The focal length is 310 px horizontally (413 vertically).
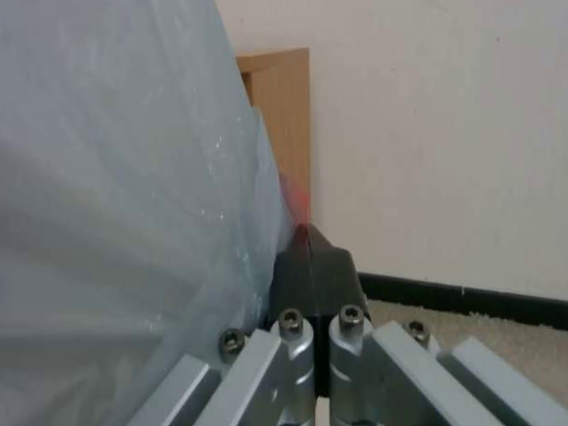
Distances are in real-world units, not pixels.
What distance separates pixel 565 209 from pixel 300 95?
1.899 feet

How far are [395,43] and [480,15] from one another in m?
0.15

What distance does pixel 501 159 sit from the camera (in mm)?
626

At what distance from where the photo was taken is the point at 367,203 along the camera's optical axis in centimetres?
72.5

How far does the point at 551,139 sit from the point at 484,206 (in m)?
0.15

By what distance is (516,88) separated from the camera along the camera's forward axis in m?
0.58

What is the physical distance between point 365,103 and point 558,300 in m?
0.56

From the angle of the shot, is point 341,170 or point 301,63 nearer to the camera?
point 301,63

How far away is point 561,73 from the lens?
0.56 meters

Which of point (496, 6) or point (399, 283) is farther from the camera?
point (399, 283)

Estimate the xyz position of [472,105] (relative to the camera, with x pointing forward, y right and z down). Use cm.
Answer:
(60.8, 37.7, -16.2)

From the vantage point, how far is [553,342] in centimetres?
67.7

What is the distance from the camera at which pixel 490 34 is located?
1.852 feet

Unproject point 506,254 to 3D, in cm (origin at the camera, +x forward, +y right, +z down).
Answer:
(68.5, 50.3, 7.0)

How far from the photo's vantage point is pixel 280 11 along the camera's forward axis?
63.7 cm

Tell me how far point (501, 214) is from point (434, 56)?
30.0 centimetres

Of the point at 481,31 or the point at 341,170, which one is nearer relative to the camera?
the point at 481,31

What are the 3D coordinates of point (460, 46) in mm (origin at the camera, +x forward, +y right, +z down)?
(582, 338, -240)

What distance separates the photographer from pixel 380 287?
79.3 cm

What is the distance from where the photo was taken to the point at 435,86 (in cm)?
61.3

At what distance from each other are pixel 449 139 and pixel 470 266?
0.796 feet
